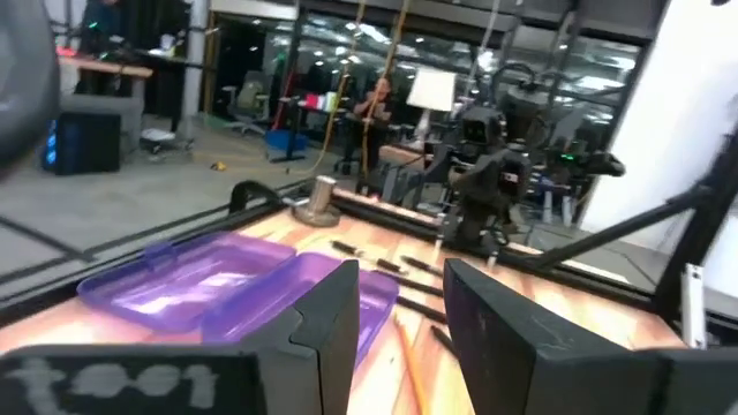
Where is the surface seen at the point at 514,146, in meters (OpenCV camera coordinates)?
(0.233, -0.105, 0.608)

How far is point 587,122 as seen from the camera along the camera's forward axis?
3662mm

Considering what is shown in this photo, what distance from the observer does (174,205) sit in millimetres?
2705

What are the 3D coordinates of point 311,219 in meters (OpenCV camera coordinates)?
(-0.110, 0.015, 0.690)

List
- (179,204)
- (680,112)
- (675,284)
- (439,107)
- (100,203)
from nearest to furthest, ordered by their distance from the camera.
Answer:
(675,284), (439,107), (100,203), (179,204), (680,112)

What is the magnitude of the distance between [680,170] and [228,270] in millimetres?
4163

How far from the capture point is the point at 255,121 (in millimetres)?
4888

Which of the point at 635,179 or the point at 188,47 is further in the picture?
the point at 188,47

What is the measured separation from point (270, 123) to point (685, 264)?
187.50 inches

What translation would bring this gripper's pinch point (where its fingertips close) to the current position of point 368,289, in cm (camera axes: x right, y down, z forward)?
(-1.4, 8.0, 36.3)

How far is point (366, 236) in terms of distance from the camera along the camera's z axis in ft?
2.314

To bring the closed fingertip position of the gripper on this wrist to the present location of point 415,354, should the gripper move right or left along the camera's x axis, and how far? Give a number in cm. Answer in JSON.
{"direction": "right", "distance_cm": 3.8}

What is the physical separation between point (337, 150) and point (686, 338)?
12.852 ft

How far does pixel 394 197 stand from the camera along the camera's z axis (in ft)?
7.362

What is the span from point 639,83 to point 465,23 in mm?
1700

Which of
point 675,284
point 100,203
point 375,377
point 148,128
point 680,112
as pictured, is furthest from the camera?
point 148,128

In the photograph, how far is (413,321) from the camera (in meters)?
0.466

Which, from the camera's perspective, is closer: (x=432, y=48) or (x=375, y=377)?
(x=375, y=377)

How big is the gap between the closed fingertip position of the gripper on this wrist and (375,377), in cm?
28.1

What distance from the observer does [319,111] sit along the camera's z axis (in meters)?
4.124

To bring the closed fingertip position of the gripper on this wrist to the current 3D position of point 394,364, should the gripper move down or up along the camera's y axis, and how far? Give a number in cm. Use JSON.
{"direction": "down", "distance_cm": 13.7}

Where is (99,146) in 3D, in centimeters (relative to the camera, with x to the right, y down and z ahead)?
(-212.2, -50.4, 288.6)

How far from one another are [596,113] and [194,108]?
448.8 centimetres

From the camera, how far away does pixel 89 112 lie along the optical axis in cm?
277.5

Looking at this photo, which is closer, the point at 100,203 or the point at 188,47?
the point at 100,203

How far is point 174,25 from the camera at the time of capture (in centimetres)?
392.1

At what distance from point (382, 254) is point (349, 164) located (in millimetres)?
3171
